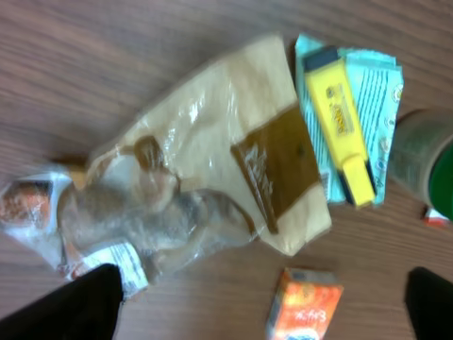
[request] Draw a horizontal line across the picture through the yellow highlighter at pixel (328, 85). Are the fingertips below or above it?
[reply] below
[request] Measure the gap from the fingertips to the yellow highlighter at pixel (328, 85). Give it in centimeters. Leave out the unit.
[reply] 13.4
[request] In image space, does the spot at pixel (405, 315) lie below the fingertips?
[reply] yes
